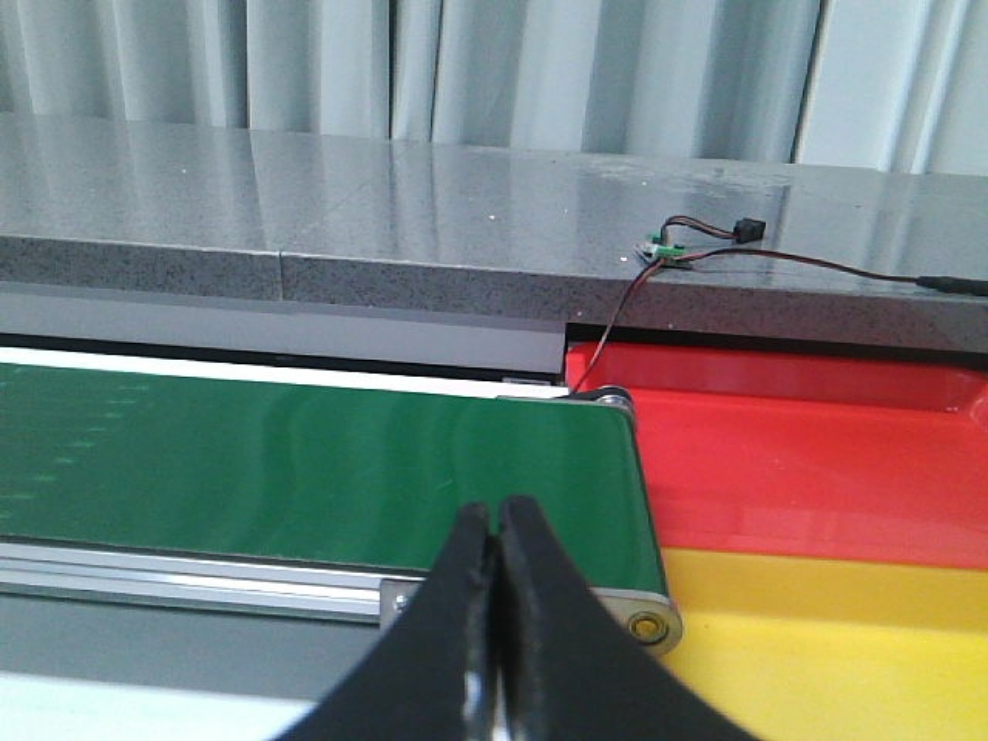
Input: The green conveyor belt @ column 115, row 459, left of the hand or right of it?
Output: Left
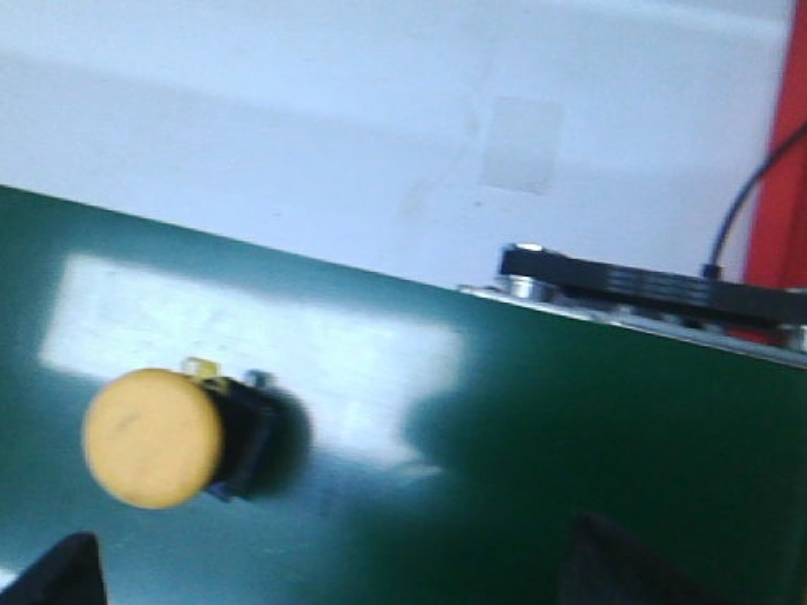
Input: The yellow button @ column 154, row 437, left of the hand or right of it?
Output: Left
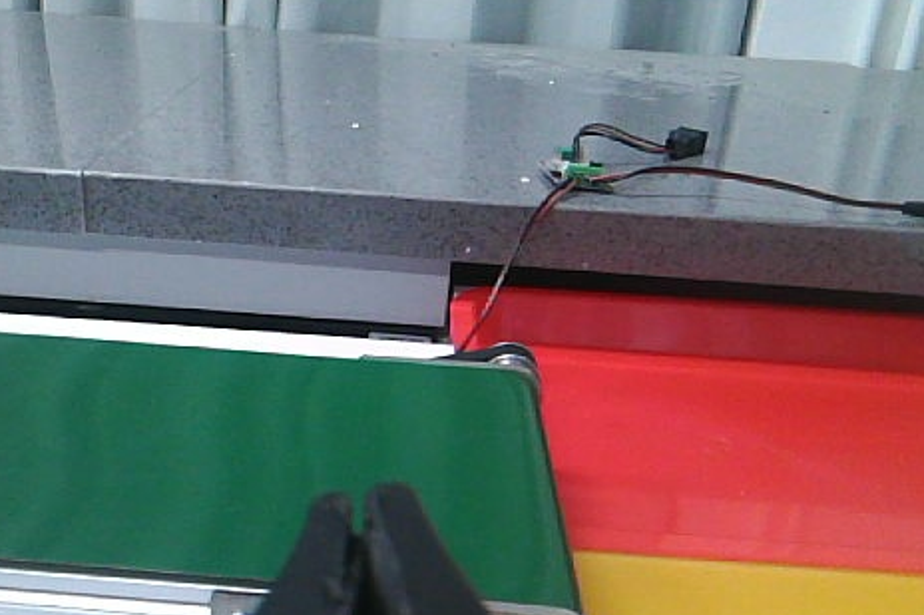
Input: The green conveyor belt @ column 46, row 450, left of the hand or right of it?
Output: Left
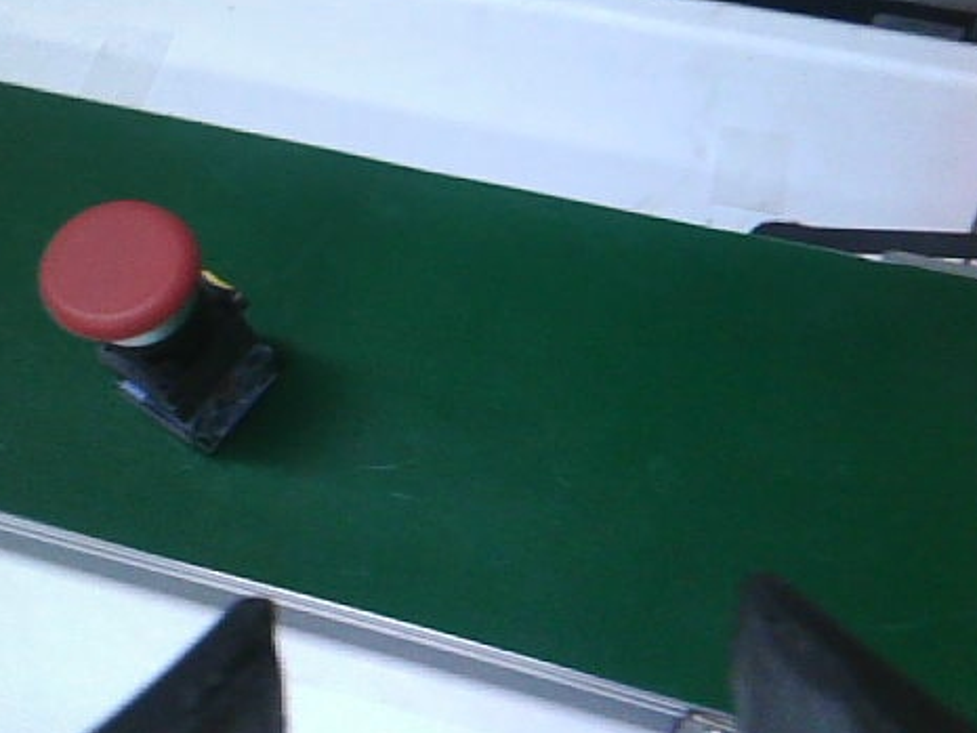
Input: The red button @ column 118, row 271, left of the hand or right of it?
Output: Left
